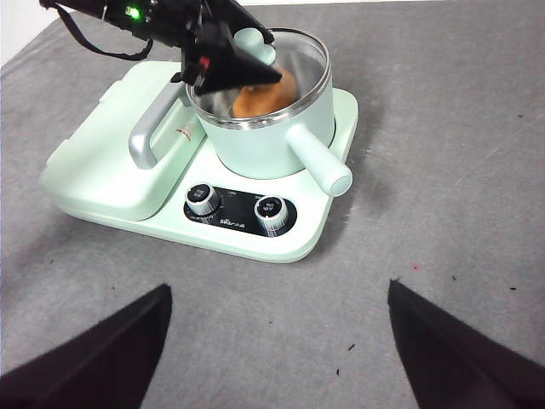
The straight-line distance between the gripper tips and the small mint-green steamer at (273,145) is 284 mm.
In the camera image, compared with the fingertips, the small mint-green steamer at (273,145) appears higher.
